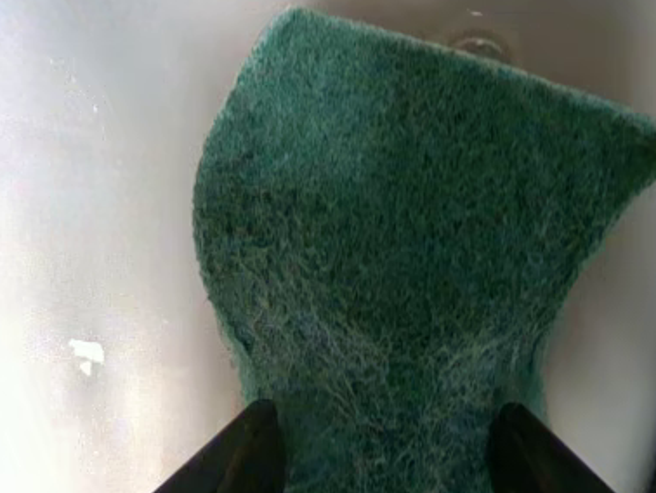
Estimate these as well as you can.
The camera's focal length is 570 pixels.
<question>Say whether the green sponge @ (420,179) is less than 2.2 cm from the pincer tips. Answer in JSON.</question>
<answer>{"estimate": false}</answer>
